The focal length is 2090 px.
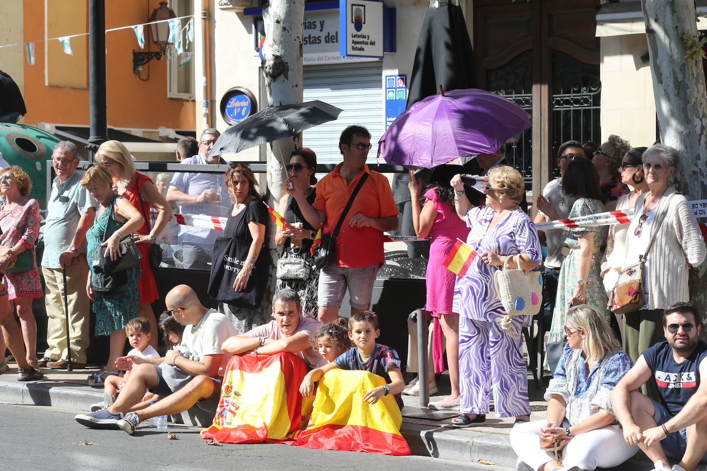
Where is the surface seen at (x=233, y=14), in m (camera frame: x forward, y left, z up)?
(32.50, 1.86, 3.44)

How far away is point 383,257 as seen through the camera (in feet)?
52.9

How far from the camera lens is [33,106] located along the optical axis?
47219mm

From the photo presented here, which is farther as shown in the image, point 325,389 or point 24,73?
point 24,73

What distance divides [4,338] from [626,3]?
9.13 metres

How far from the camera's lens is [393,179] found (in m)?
18.8

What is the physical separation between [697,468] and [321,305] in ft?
16.0

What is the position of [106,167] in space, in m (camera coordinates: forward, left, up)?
(17.61, 2.08, 0.57)

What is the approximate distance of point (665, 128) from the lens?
1399 centimetres

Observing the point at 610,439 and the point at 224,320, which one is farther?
the point at 224,320

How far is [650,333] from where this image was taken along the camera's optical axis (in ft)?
44.7

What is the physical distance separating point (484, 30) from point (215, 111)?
6.80 metres

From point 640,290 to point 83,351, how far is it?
7.12m

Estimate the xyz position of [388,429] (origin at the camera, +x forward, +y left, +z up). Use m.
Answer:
(13.62, -0.23, -1.27)

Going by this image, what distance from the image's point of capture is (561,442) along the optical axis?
1220 centimetres

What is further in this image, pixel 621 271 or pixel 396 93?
pixel 396 93

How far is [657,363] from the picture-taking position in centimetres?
1202

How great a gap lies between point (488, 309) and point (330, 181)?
2.58 m

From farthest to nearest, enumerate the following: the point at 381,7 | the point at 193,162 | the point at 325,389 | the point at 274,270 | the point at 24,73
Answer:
the point at 24,73 > the point at 381,7 > the point at 193,162 > the point at 274,270 > the point at 325,389

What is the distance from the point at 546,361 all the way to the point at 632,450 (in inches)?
161

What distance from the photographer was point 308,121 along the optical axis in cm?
1558

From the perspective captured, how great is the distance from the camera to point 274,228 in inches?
659

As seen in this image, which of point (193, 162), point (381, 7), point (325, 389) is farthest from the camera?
point (381, 7)
